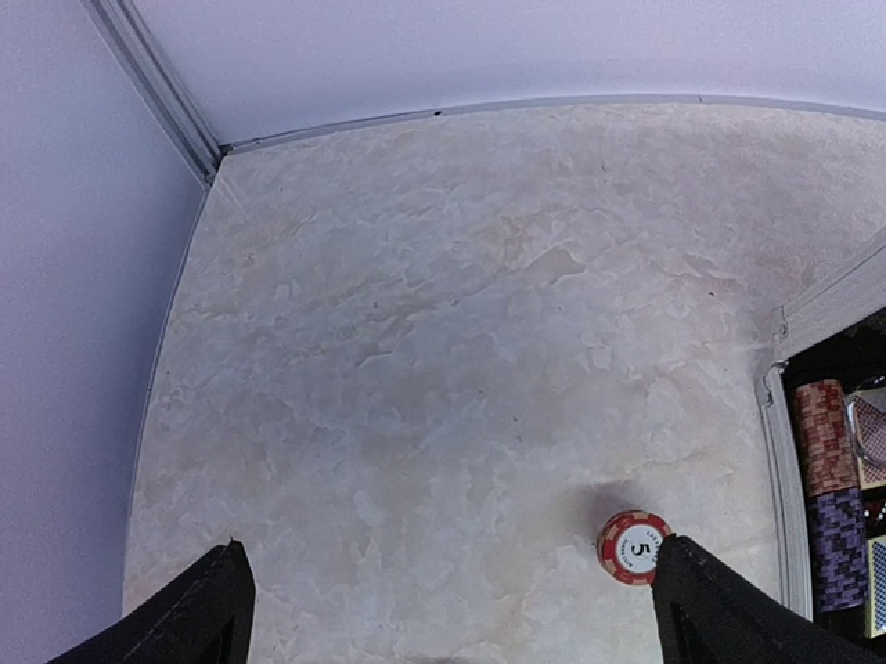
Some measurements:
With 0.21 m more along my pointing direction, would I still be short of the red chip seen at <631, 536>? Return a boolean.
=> false
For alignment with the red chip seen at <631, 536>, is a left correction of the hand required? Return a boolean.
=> false
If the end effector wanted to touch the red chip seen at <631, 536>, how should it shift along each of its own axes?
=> right by 0.097 m, down by 0.109 m, forward by 0.096 m
